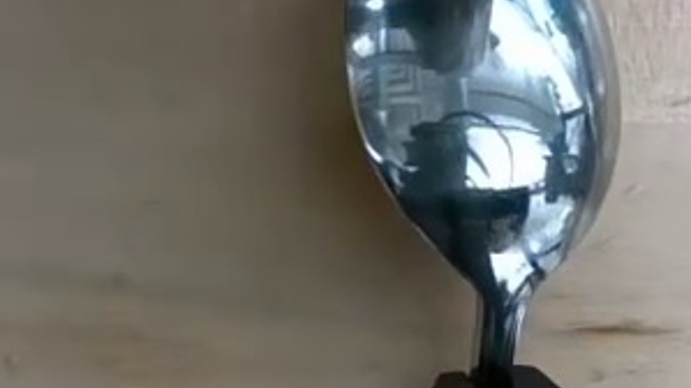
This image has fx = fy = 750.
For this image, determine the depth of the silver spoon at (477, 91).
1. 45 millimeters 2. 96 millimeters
2

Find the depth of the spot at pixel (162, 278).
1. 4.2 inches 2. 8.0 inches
1

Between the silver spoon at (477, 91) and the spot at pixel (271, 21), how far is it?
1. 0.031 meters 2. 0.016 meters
1

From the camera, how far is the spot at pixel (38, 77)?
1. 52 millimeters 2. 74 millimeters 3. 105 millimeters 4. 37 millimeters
3

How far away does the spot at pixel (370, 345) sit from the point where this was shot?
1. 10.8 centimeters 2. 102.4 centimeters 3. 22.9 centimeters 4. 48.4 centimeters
1

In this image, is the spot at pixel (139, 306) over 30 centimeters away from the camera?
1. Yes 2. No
2

